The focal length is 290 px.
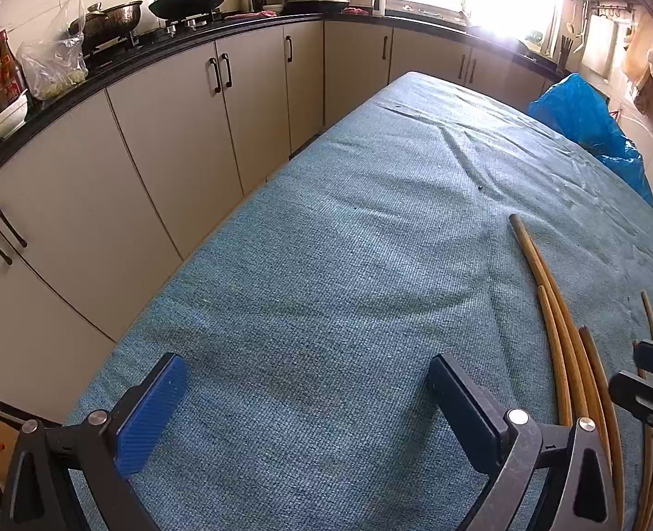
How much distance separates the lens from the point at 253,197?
0.169 metres

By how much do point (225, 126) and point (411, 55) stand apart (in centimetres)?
92.5

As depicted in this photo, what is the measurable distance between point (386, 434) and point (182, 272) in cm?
12.2

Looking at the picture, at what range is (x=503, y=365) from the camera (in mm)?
113

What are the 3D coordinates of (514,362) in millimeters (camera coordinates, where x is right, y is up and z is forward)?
(95, -47, 114)

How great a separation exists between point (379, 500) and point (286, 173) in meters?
0.190

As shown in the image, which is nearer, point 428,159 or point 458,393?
point 458,393

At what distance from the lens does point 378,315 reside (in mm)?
127

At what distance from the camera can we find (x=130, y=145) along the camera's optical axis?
56.5cm

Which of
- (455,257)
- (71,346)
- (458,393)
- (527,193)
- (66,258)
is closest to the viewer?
(458,393)

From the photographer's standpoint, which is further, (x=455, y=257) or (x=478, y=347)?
(x=455, y=257)

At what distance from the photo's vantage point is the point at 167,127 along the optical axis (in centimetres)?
65.5

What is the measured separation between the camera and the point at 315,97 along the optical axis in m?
1.345

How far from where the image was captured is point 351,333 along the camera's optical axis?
0.396 feet

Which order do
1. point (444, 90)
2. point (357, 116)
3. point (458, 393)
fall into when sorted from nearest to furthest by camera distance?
point (458, 393) → point (357, 116) → point (444, 90)

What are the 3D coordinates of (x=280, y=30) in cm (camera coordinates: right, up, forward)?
(-16.5, 95.0, 84.9)

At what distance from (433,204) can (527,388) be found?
0.126 metres

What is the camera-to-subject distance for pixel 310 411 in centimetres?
10.0

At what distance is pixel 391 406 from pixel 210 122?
967 mm

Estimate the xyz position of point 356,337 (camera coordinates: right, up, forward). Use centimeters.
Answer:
(1.3, -3.1, 12.0)

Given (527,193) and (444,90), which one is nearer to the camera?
(527,193)

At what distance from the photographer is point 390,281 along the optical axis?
0.137 m
